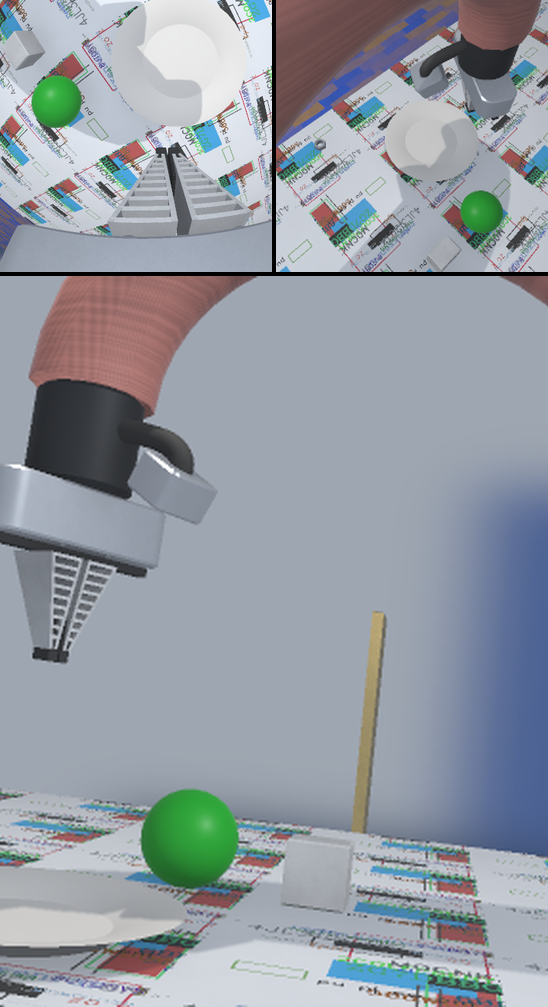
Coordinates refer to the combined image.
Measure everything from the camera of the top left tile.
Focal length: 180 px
- How far does the hand have to reach forward to get level with the block? (in centimeters)
- 9.2 centimetres
- For the ball, what's the left/right correction for the gripper? (in centimeters)
- left by 11.3 centimetres
- In the gripper's camera frame: up or down to point at the block?
- up
- The block sideways from the fingers: how far? (in centimeters)
- left by 16.0 centimetres
- How far is the ball displaced vertically from the end effector's aim, in the end effector frame? (in centimeters)
- up by 1.9 centimetres
- What's the along-axis gap between the gripper tips and the ball? (in centimeters)
- 7.8 centimetres
